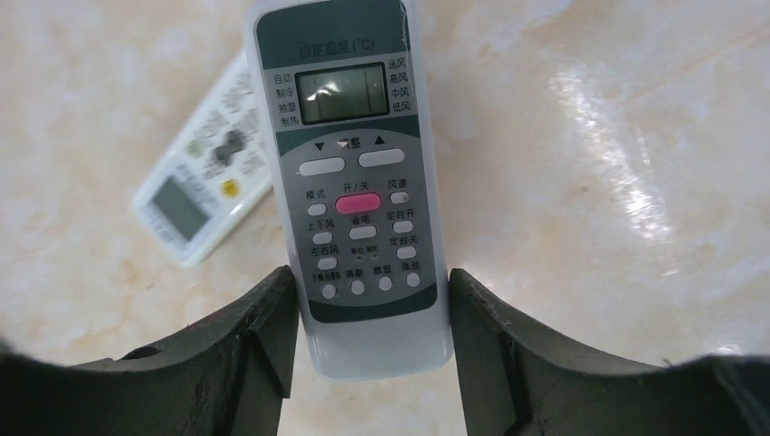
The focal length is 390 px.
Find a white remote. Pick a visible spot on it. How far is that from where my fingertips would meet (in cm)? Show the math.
Where the fingertips would meet: at (374, 274), depth: about 14.9 cm
White remote: at (207, 183), depth: about 18.9 cm
Forward = object depth - fingertip depth = 18.9 - 14.9 = 4.0 cm
Right of the fingertips: about -8.2 cm
Down from the fingertips: about -3.8 cm
Distance = sqrt(forward^2 + right^2 + down^2) = sqrt(4.0^2 + (-8.2)^2 + (-3.8)^2) = 9.9 cm
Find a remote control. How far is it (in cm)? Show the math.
Position in the image: (332, 49)
Edge pixels: (277, 195), (436, 176)
Size in the image = sqrt((436 - 277)^2 + (195 - 176)^2) = 160 px
Physical size: about 4.9 cm
Distance from the camera = focal length * physical size / size in the image = 390 * 4.9 / 160 = 11.9 cm
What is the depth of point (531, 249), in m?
0.181
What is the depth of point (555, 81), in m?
0.160
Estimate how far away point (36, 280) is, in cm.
27.3
